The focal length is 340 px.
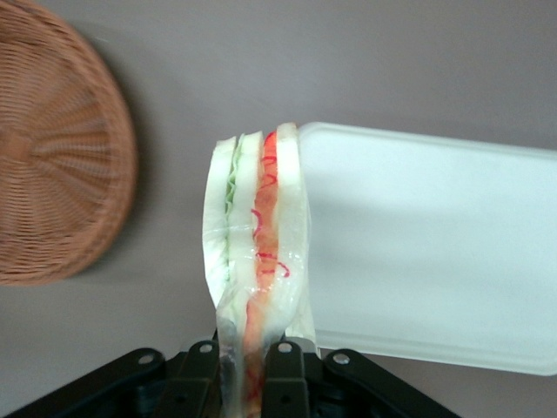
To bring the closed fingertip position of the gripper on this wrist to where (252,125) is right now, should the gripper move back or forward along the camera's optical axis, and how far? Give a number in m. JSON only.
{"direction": "forward", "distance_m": 0.207}

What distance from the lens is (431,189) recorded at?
377 millimetres

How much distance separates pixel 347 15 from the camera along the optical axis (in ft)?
1.124

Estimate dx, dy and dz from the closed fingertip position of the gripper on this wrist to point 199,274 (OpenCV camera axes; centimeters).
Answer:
(-8.7, 2.2, 24.8)

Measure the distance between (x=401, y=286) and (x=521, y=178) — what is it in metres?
0.178

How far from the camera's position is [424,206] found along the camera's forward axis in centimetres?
38.1

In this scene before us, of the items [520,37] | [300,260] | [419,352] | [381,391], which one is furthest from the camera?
[419,352]

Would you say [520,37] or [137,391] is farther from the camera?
[520,37]

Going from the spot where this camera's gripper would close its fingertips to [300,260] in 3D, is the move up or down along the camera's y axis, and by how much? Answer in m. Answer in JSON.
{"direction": "up", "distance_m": 0.034}

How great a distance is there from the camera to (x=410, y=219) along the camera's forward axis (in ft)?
1.265

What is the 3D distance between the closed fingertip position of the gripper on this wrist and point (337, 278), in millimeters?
255

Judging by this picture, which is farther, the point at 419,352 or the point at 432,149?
the point at 419,352

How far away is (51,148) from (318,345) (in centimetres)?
38.5

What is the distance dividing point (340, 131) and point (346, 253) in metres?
0.141

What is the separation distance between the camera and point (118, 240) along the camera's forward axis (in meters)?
0.405

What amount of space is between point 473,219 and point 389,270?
0.111m

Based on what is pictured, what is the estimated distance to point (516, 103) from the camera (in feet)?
1.162

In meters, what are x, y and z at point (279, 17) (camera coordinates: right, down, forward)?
(-0.001, -0.201, 0.346)

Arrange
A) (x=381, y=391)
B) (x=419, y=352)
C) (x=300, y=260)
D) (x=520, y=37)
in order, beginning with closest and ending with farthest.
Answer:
(x=381, y=391) < (x=300, y=260) < (x=520, y=37) < (x=419, y=352)

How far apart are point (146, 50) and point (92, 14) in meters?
0.064

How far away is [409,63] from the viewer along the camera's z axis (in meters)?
0.350

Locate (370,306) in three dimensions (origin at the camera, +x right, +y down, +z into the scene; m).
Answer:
(0.109, 0.114, 0.411)

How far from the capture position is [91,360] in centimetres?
44.5

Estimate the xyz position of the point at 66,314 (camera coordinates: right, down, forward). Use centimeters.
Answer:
(-27.6, 13.0, 43.1)

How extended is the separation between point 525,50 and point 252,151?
0.345 m

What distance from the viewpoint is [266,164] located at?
15.9 centimetres

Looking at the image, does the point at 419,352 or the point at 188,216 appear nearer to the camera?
the point at 188,216
